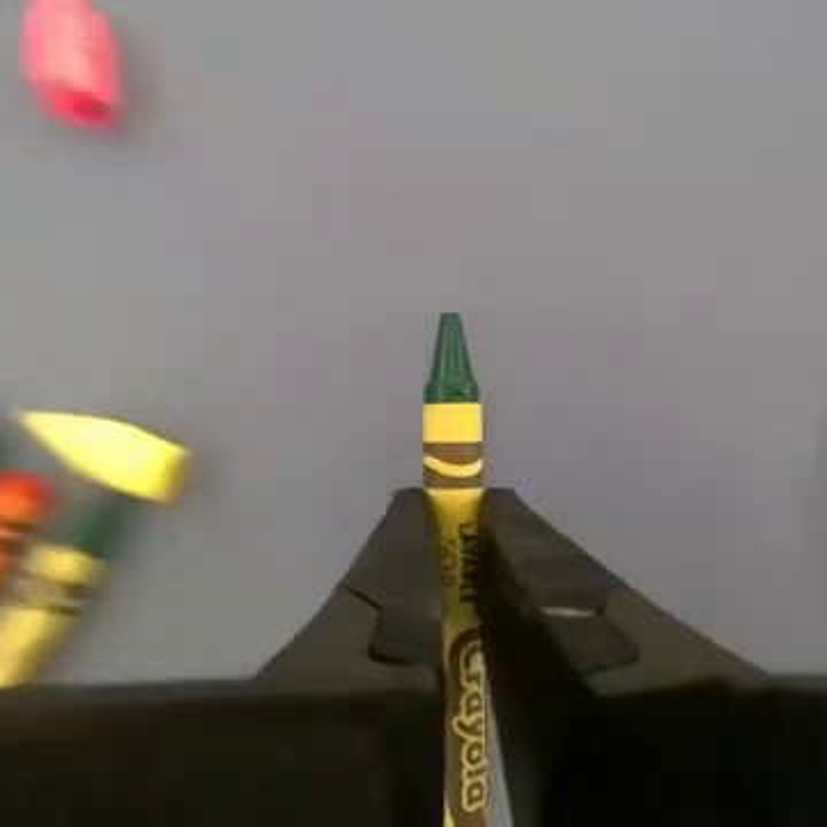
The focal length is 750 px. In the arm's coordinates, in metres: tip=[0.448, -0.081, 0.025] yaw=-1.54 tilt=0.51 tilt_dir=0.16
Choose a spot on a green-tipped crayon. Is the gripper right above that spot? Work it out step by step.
Green-tipped crayon: at (449, 437)
Going straight down, the gripper lands at: (453, 534)
Error right in the picture ≈ -0.001 m
Error up in the picture ≈ 0.014 m
Picture right, in the arm's axes = (cos(yaw), sin(yaw)) = (cos(-1.54), sin(-1.54)) = (0.031, -1.000)
Picture up, in the arm's axes = (-sin(yaw), cos(yaw)) = (1.000, 0.031)
Move = error right * picture right + error up * picture up = -0.001 * (0.031, -1.000) + 0.014 * (1.000, 0.031) = (0.014, 0.001) m
New position = tip + move = (0.448, -0.081) + (0.014, 0.001) = (0.462, -0.080) m
Distance to move = sqrt(0.014^2 + 0.001^2) = 0.014 m
Lined up (within 0.02 m)? 0.014 < 0.02, so yes
